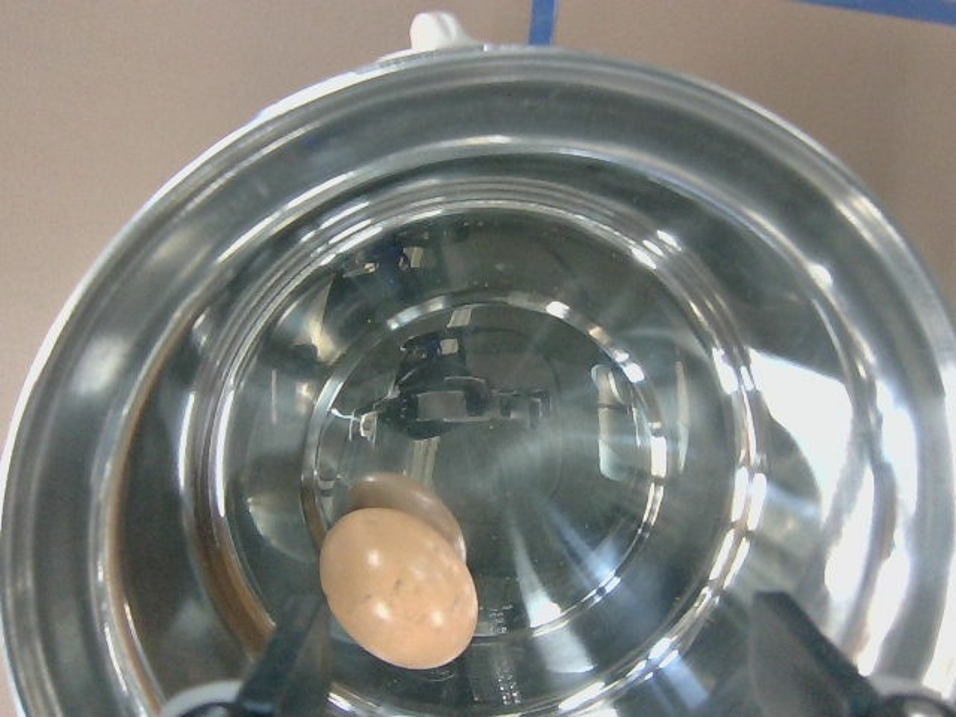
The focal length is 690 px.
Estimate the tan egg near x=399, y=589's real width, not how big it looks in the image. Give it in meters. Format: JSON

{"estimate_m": 0.063}

